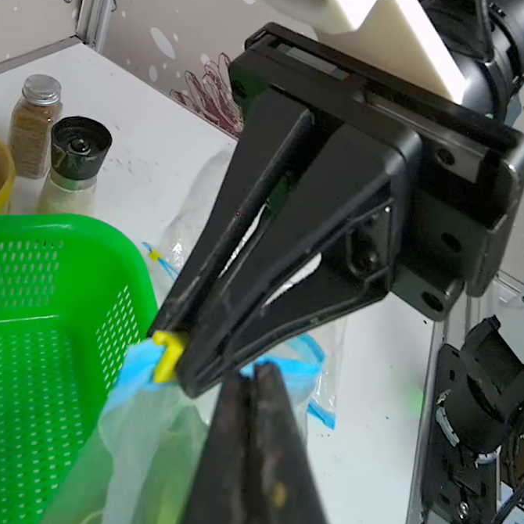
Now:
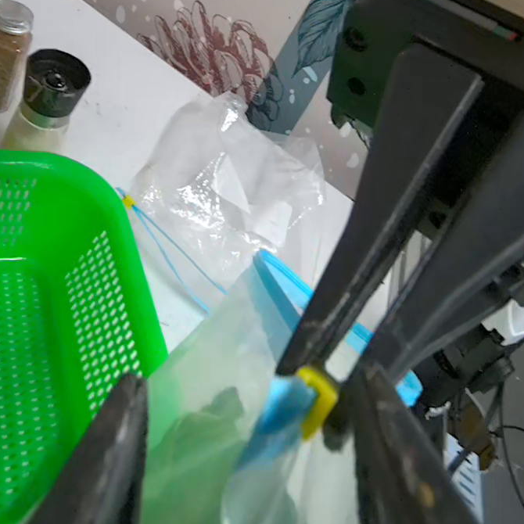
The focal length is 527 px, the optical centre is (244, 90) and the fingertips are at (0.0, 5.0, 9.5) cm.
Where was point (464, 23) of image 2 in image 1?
[308, 69]
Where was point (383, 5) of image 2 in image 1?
[253, 61]
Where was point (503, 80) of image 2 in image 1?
[324, 110]
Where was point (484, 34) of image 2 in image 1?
[322, 76]
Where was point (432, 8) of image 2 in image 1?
[288, 61]
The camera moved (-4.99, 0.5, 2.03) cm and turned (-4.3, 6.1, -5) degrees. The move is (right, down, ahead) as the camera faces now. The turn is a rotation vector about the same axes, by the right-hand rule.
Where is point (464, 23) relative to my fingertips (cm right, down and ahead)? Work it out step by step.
In image 1: (308, 69)
Lens distortion: small
With the camera's turn undone = (308, 69) rotated by (4.3, -6.1, 5) degrees = (255, 33)
Parallax in x = 255 - 464 = -209 px
Pixels from centre = 255 - 244 = 11 px
Depth = (focal length · move right - pixels from centre · move ahead) / parallax = (527 · (-4.99) - 11 · 2.03) / (-209) = (-2629.73 - 22.33) / (-209) = -2652.06 / (-209) = 12.7 cm
Right of the camera = (x - centre x) · depth / focal length = (464 - 244) · 12.7 / 527 = 5.3 cm
Down from the camera = (y - centre y) · depth / focal length = (23 - 90) · 12.7 / 527 = -1.6 cm
Offset = (right, down, depth) - fingertips = (5.3, -1.6, 12.7) - (0.0, 5.0, 9.5) = (5.3, -6.6, 3.2) cm
Between the fingers? no
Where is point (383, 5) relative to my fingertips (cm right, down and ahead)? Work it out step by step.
In image 1: (253, 61)
Lens distortion: small
With the camera's turn undone = (253, 61) rotated by (4.3, -6.1, 5) degrees = (201, 19)
Parallax in x = 201 - 383 = -182 px
Pixels from centre = 201 - 244 = -43 px
Depth = (focal length · move right - pixels from centre · move ahead) / parallax = (527 · (-4.99) - (-43) · 2.03) / (-182) = (-2629.73 - (-87.29)) / (-182) = -2542.44 / (-182) = 14.0 cm
Right of the camera ≈ 3.7 cm
Down from the camera ≈ -2.1 cm
Offset = (right, down, depth) - fingertips = (3.7, -2.1, 14.0) - (0.0, 5.0, 9.5) = (3.7, -7.1, 4.5) cm
Between the fingers? no
